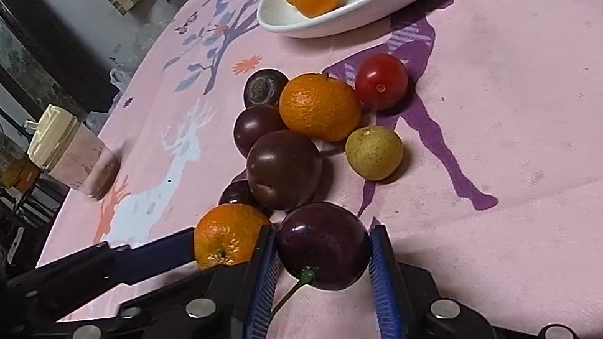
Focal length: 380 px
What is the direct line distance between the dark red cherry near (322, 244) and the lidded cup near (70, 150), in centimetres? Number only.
41.6
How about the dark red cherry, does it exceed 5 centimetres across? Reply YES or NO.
NO
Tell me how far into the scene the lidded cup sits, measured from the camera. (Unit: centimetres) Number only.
39.1
